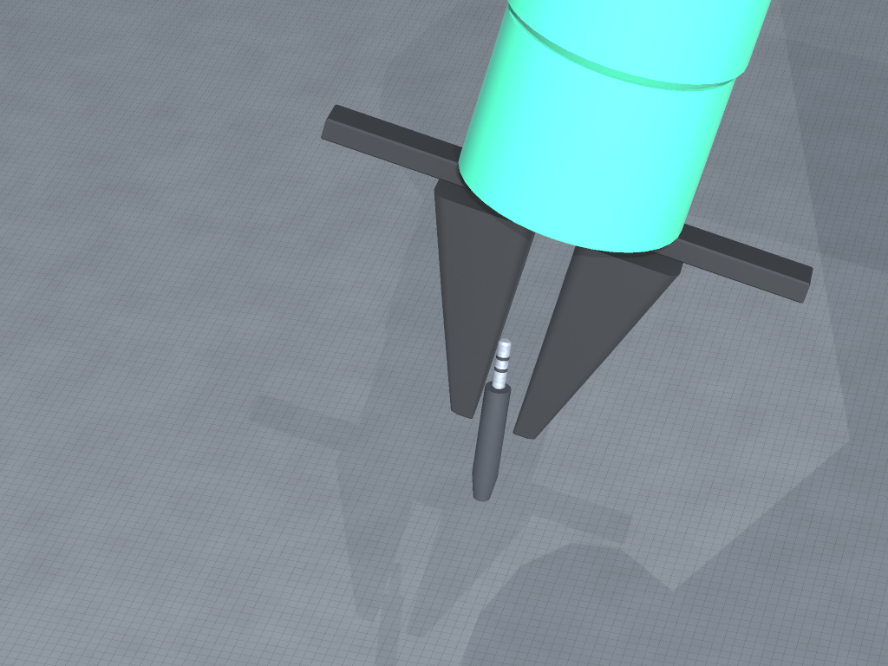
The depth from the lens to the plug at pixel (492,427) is 0.81 meters.
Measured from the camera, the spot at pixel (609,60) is 0.73 meters away.
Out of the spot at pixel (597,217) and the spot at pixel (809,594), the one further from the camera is the spot at pixel (809,594).
